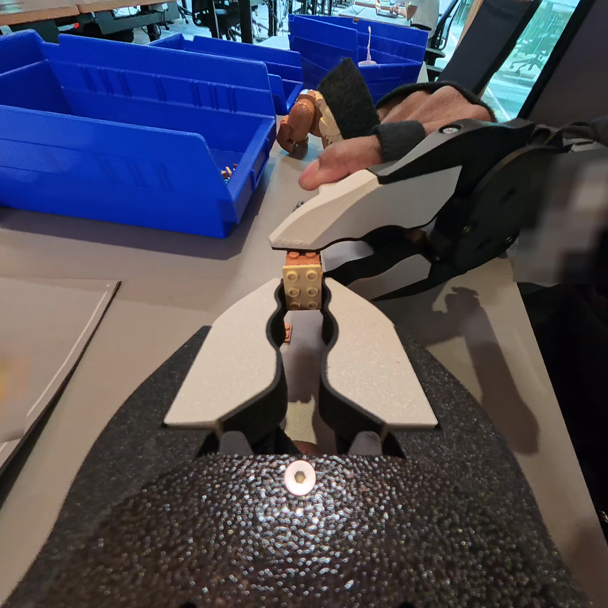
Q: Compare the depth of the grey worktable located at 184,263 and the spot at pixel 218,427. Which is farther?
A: grey worktable located at 184,263
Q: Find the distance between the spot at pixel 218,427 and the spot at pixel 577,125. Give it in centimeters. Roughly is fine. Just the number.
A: 39
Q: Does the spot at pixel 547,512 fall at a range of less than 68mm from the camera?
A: Nope.
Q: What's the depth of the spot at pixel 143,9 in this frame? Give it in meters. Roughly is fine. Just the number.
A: 1.96
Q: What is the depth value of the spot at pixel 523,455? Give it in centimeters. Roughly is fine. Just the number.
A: 17
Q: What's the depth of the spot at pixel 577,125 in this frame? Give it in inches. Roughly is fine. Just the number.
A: 10
